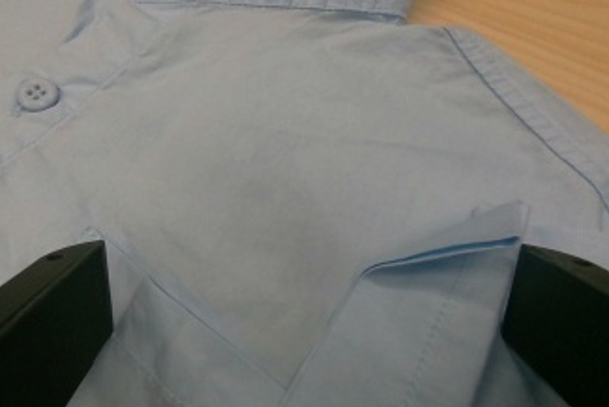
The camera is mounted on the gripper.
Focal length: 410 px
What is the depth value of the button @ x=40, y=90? roughly 4.5 in
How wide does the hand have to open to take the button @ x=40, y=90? roughly 0.5 in
